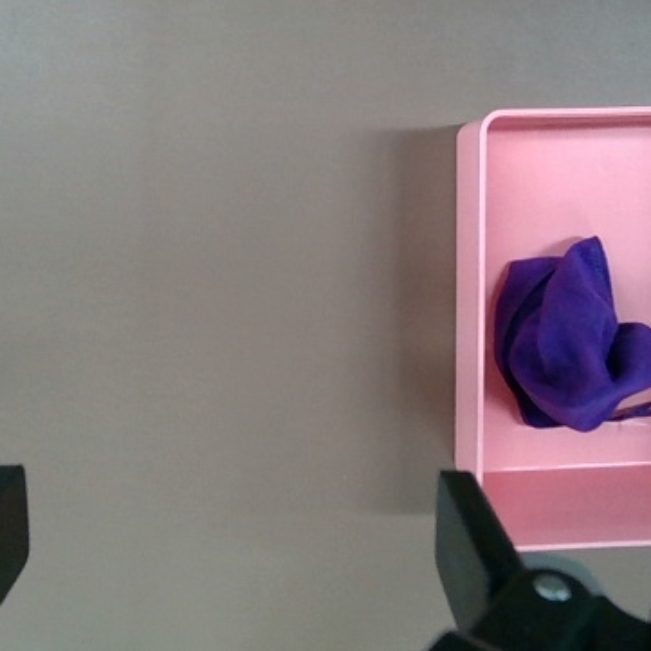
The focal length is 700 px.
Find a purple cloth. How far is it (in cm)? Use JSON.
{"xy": [567, 359], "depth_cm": 50.9}
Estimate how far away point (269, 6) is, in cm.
54.6
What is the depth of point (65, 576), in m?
0.619
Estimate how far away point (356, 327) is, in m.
0.587
